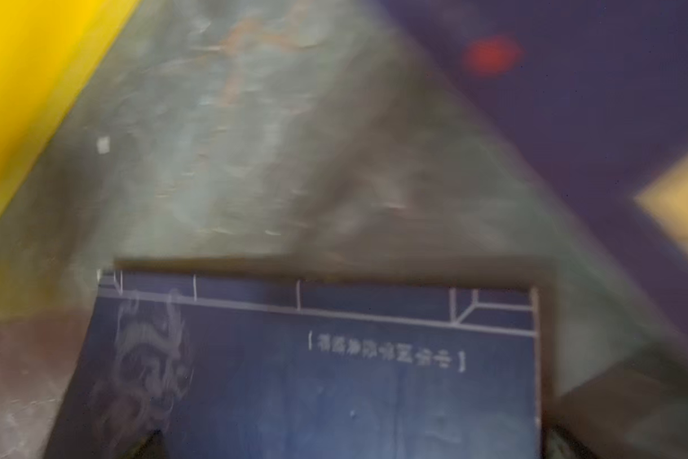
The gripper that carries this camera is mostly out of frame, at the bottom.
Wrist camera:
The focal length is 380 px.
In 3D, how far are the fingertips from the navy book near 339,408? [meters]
0.02

